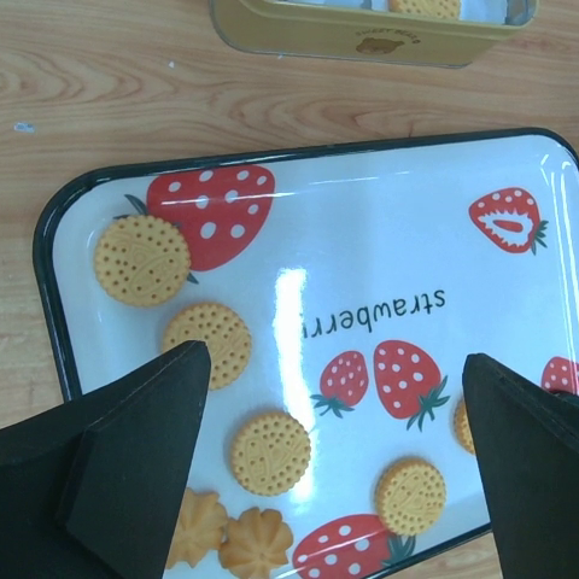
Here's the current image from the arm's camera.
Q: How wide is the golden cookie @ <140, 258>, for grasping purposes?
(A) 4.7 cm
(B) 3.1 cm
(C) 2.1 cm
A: (A)
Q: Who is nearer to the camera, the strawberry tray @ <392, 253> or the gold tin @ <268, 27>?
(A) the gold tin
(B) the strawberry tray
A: (A)
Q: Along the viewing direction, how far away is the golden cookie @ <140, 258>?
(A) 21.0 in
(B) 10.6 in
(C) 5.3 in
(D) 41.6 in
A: (B)
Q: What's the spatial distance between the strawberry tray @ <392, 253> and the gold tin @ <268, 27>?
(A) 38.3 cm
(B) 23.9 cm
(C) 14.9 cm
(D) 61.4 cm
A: (C)
